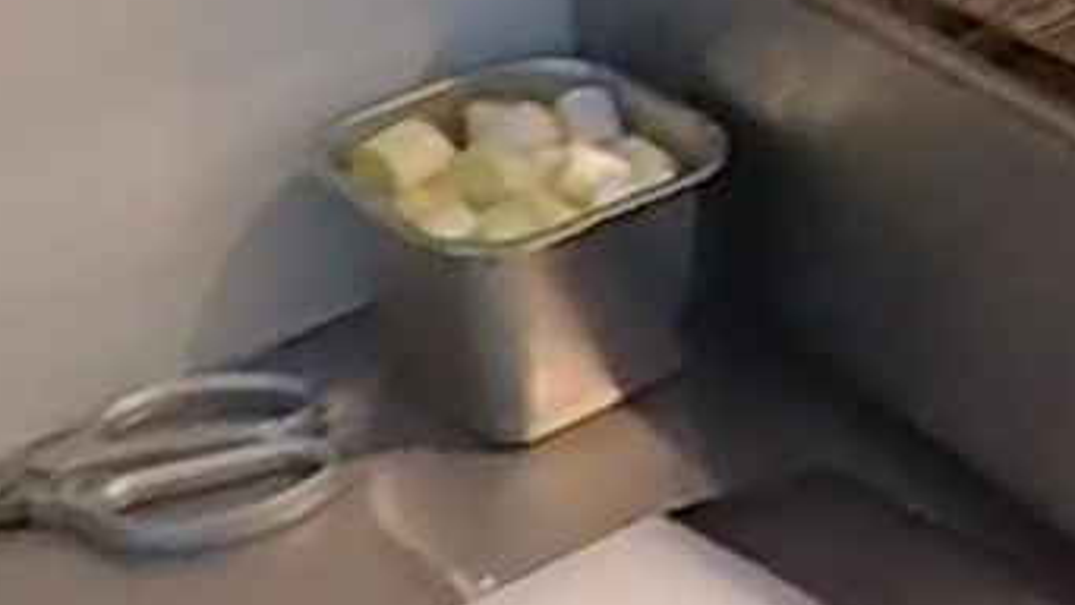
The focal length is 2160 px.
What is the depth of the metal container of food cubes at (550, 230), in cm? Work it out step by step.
Opposite edges: (324, 154), (727, 154)
Actual span: about 15.9 cm
Apparent span = 727 - 324 = 403 px
Depth = focal length * actual span / apparent span = 2160 * 15.9 / 403 = 85.2 cm
